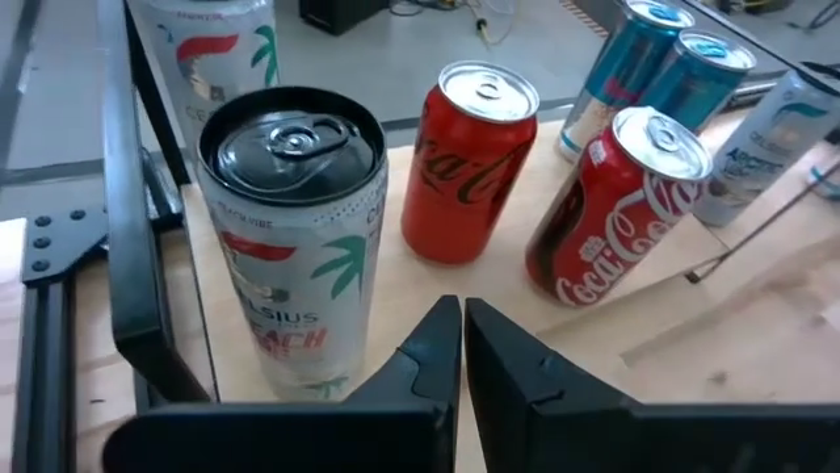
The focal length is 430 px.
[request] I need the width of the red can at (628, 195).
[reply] Approx. 2.3 inches.
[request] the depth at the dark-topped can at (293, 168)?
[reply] Approx. 4.7 inches.
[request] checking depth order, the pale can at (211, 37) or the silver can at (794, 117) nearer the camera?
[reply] The pale can.
